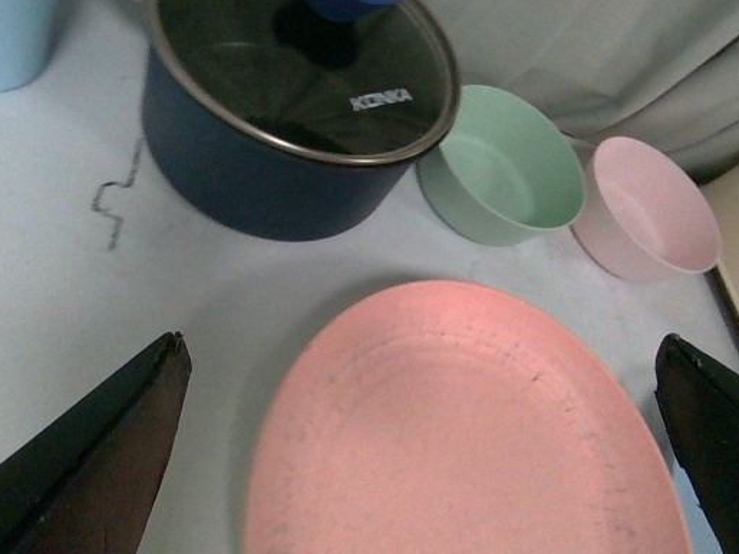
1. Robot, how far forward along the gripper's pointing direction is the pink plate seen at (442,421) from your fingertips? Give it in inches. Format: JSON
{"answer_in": 5}
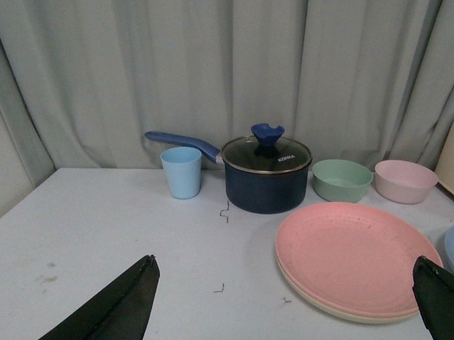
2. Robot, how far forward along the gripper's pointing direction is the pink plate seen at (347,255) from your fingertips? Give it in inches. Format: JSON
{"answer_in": 11}
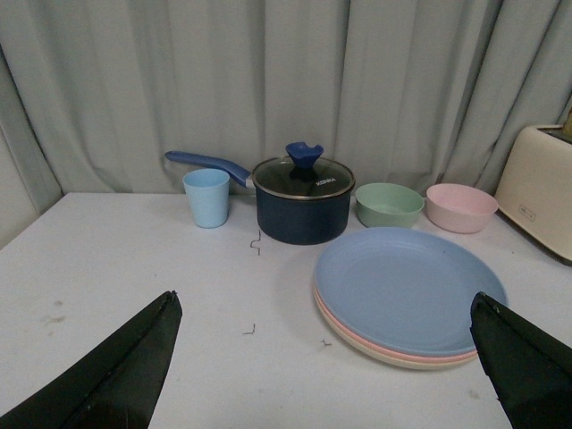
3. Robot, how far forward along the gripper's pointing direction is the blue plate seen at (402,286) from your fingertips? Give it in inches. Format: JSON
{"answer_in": 11}
